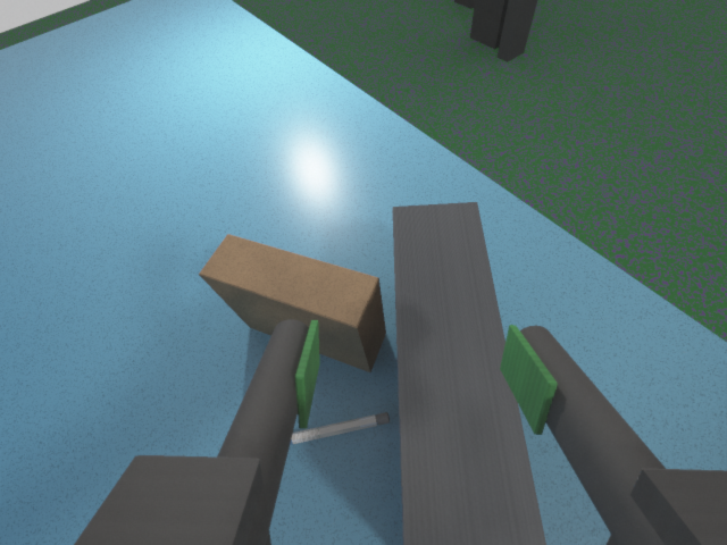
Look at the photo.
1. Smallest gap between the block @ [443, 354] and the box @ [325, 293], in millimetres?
10 mm
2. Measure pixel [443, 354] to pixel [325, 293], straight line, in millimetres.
84 mm
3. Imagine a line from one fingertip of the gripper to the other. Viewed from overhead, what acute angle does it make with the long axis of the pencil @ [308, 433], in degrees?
12°
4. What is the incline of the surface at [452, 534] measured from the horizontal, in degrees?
0°
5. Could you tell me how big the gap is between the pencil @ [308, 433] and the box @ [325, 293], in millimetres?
33 mm
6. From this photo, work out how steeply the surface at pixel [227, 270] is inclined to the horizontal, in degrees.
0°
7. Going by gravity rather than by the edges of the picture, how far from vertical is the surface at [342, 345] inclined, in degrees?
0°
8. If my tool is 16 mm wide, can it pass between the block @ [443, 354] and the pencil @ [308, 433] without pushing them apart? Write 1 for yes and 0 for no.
0
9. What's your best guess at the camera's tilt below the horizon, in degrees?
58°
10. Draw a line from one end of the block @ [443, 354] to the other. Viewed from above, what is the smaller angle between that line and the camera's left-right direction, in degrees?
89°
